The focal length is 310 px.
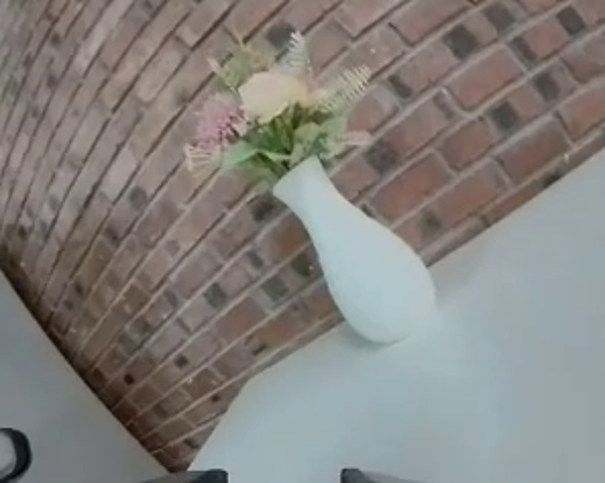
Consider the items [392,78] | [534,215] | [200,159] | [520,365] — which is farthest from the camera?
[392,78]

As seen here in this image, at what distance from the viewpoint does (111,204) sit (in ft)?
1.878

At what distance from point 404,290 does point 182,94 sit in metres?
0.472

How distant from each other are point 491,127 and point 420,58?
0.140m

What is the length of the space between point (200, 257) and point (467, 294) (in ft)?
1.425

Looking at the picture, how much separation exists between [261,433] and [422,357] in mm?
227

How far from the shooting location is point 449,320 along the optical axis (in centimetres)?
30.5

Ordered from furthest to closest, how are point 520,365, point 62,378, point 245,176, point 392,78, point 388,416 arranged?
point 62,378 > point 245,176 > point 392,78 > point 388,416 > point 520,365

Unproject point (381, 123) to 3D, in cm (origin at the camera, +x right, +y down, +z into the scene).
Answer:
(11.5, -17.4, 45.5)

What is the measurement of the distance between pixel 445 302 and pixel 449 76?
0.323 meters

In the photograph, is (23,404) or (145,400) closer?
(23,404)

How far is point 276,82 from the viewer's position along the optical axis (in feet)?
0.856

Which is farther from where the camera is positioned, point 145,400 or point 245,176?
point 145,400

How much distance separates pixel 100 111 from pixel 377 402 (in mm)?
683

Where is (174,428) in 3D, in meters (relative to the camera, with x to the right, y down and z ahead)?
(-0.334, 0.477, 0.660)

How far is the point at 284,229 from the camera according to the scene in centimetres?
50.9

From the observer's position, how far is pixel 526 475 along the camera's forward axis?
0.114 metres

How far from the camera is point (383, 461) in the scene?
7.45 inches

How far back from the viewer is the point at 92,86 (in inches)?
21.04

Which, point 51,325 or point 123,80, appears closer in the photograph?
point 123,80

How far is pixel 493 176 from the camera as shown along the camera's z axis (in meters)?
0.434

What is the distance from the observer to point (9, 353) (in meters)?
0.492

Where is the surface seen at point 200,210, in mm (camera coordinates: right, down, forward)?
(-177, -57, 534)
